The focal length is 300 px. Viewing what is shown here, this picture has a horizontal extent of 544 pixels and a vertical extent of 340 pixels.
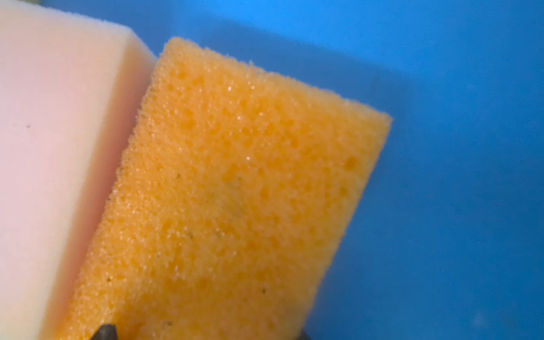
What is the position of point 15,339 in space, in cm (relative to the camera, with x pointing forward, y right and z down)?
(7.6, -7.7, 4.8)

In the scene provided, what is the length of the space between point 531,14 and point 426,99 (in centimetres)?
3.3

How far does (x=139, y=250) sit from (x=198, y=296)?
2.0 cm

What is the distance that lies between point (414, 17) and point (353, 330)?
0.092 meters

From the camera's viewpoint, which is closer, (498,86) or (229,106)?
(229,106)

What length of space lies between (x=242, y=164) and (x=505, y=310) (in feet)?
0.264

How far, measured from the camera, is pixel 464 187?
0.103 metres

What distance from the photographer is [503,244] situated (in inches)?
4.00

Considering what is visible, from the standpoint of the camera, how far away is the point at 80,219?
0.261 feet

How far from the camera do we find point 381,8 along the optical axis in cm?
10.6

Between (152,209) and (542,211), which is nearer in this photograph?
(152,209)

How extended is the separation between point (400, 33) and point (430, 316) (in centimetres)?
7.9

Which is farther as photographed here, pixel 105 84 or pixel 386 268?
pixel 386 268

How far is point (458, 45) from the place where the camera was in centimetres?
10.5

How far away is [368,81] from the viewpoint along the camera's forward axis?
10.5cm

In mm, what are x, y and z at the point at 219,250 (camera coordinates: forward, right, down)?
(81, -15, 20)

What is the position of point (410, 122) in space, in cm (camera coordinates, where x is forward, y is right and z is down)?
(10.4, 4.0, -1.3)

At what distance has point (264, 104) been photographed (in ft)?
0.272

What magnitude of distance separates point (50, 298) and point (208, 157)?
61mm

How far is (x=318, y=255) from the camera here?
0.270 feet

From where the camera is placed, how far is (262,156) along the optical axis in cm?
8.2
